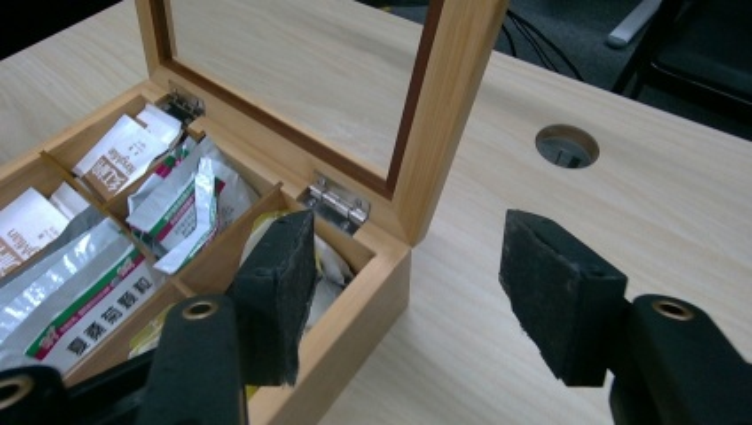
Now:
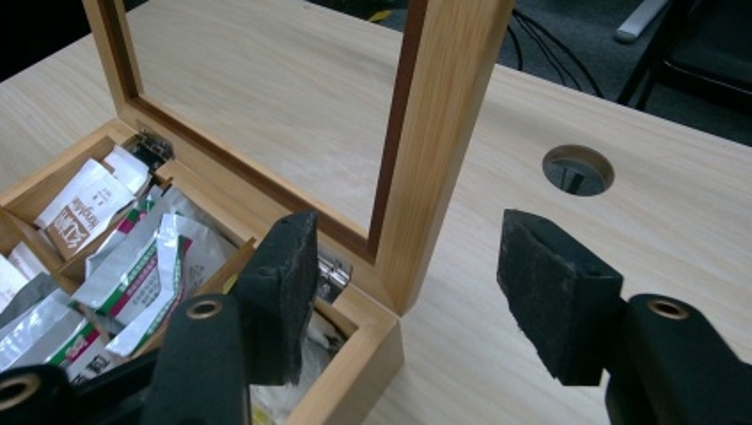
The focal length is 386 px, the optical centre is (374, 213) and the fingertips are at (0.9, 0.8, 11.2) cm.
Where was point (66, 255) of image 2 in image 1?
[106, 197]
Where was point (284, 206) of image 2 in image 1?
[311, 153]
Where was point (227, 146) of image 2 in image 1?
[258, 102]
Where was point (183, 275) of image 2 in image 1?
[218, 212]
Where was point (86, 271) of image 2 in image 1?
[129, 207]
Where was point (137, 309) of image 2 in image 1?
[178, 238]
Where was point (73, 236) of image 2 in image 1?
[112, 180]
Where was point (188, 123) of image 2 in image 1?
[221, 82]
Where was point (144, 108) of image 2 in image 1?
[178, 69]
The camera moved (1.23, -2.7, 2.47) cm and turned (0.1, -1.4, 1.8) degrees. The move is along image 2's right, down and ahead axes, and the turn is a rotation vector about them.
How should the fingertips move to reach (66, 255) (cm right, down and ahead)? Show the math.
Match in image 1: (106, 197)
Lens distortion: small
With the camera's turn undone = (106, 197) rotated by (-0.1, 1.4, -1.8) degrees = (119, 206)
Parallax in x = 119 − 66 = 53 px
Pixels from centre = 119 − 374 = -255 px
Depth = (focal length × move right − pixels from centre × move ahead) / parallax = (386 × 1.23 − (-255) × 2.47) / 53 = (474.78 − (-629.85)) / 53 = 1104.63 / 53 = 20.8 cm
Right of the camera ≈ -16.8 cm
Down from the camera ≈ 2.3 cm
Offset = (right, down, depth) − fingertips = (-16.8, 2.3, 20.8) − (0.9, 0.8, 11.2) = (-17.7, 1.5, 9.6) cm
Is that point where the fingertips would close? no
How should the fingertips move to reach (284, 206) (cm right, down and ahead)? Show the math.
Match in image 1: (311, 153)
Lens distortion: small
With the camera's turn undone = (311, 153) rotated by (-0.1, 1.4, -1.8) degrees = (319, 156)
Parallax in y = 156 − 206 = -50 px
Pixels from centre = 156 − 213 = -57 px
Depth = (focal length × move down − pixels from centre × move ahead) / parallax = (386 × (-2.7) − (-57) × 2.47) / (-50) = (-1042.2 − (-140.79)) / (-50) = -901.41 / (-50) = 18.0 cm
Right of the camera = (x − centre x) × depth / focal length = (284 − 374) × 18.0 / 386 = -4.2 cm
Down from the camera = (y − centre y) × depth / focal length = (206 − 213) × 18.0 / 386 = -0.3 cm
Offset = (right, down, depth) − fingertips = (-4.2, -0.3, 18.0) − (0.9, 0.8, 11.2) = (-5.1, -1.1, 6.8) cm
Is that point where the fingertips would close? no
